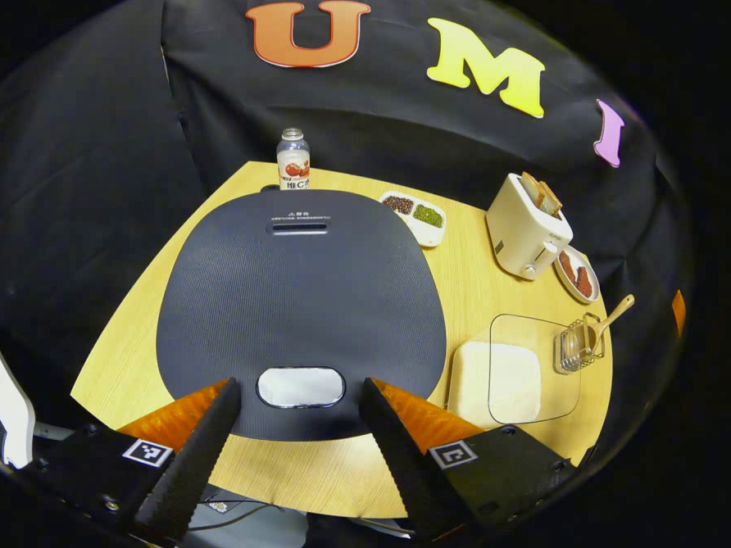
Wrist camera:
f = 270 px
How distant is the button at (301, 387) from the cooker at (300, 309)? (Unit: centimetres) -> Roughly 5.8 cm in a straight line.
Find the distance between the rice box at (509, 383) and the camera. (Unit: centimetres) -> 31.3 cm from the camera.
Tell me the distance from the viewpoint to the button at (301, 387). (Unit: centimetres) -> Roughly 13.8 cm.
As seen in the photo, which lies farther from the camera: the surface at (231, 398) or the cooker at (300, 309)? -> That's the cooker at (300, 309).
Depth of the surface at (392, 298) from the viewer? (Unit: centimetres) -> It's roughly 18.5 cm from the lens.
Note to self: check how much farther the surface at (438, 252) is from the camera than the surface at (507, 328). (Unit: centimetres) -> Something like 16.8 cm.
